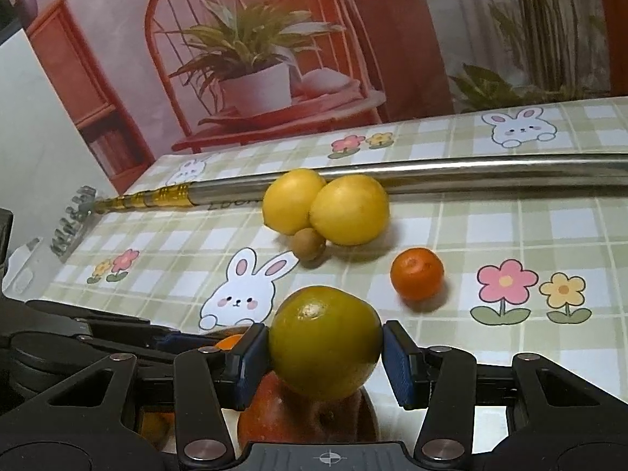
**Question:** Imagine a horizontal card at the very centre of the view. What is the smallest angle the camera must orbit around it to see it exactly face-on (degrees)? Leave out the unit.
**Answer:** 55

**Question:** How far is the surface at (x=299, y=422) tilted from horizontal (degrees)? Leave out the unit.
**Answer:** 50

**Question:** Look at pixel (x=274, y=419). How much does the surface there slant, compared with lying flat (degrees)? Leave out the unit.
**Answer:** 33

